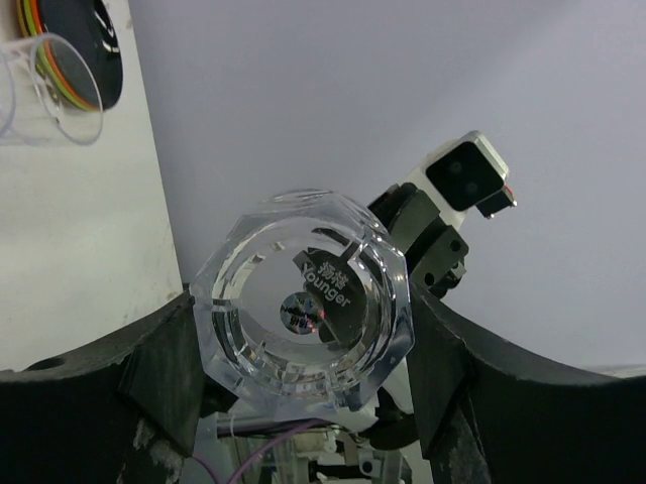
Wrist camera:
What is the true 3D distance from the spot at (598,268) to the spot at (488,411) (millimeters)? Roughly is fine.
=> Roughly 828 millimeters.
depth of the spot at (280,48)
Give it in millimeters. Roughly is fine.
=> The depth is 683 millimeters.
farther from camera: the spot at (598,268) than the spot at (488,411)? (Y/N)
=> Y
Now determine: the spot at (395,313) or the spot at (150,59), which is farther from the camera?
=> The farther one is the spot at (150,59).
